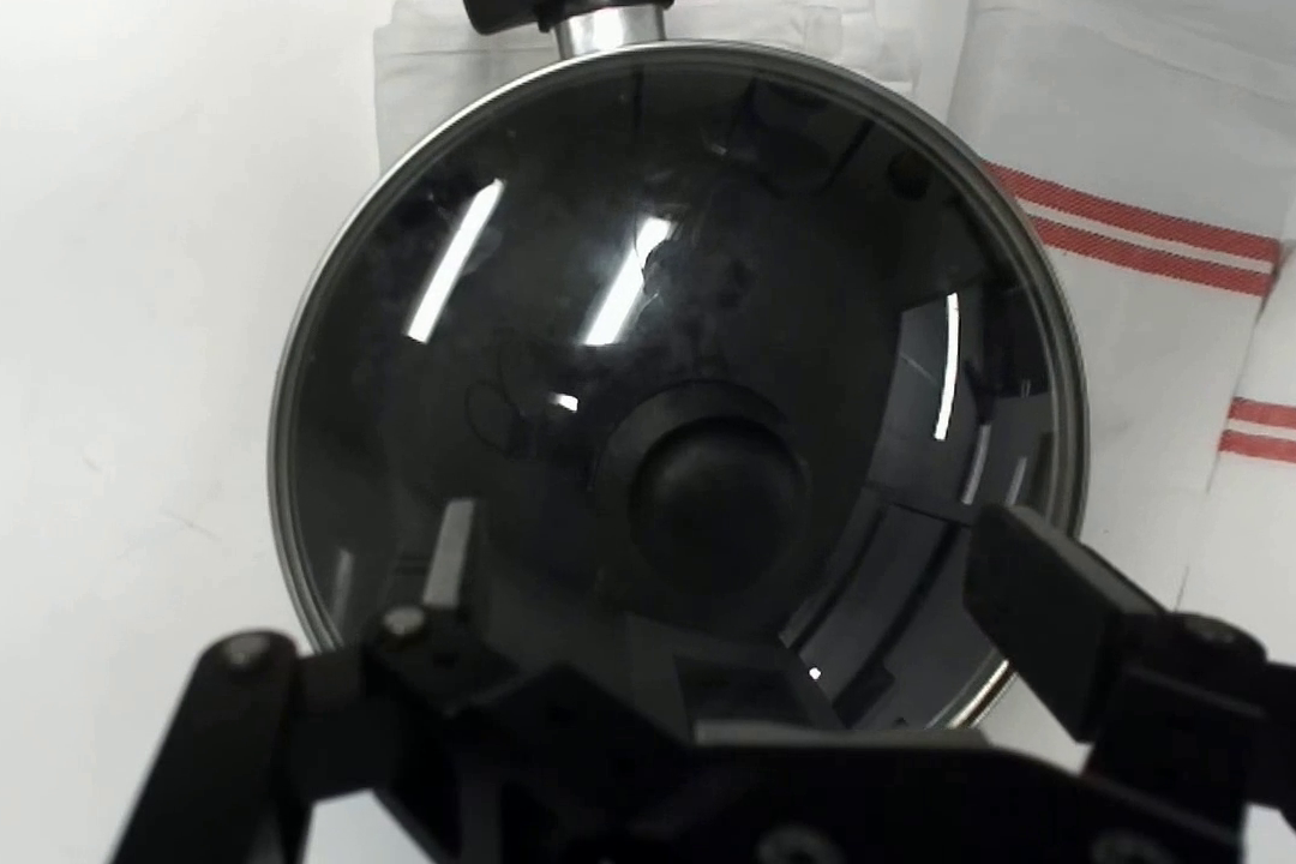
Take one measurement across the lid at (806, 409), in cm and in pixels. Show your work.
Actual span ≈ 23.5 cm
Opposite edges: (312, 290), (1081, 475)
Span in pixels = √((1081 - 312)² + (475 - 290)²) = 791 px
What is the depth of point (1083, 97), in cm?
35.7
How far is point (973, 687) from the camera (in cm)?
27.6
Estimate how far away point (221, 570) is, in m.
0.38
